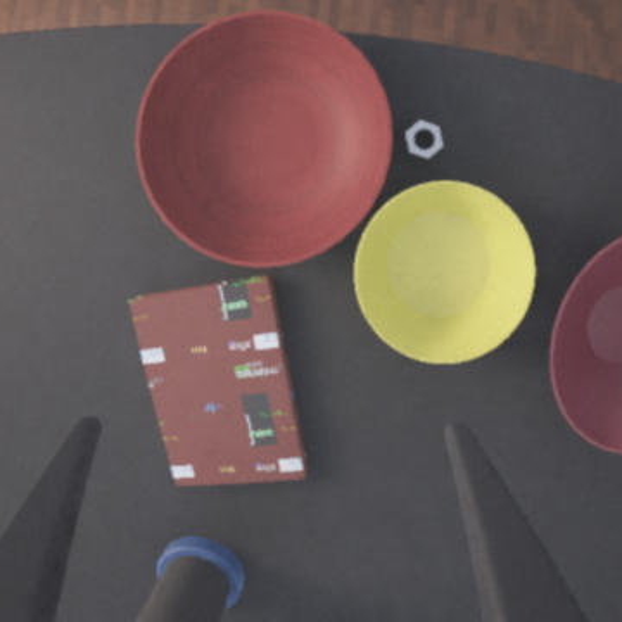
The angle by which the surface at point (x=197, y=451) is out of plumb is 90 deg.
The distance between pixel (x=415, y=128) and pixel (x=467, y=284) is 12.8 cm.
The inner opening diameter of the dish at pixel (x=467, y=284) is 12.8 cm.
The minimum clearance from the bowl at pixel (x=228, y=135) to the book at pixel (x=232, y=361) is 2.5 cm.
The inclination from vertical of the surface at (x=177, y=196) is 39 deg.
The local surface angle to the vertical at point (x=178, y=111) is 48 deg.
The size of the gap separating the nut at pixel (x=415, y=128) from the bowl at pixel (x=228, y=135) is 2.6 cm.
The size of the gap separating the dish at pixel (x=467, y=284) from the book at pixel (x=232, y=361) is 7.7 cm.
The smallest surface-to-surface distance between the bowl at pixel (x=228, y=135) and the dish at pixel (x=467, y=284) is 0.6 cm.
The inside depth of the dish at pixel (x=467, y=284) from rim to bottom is 4.6 cm.
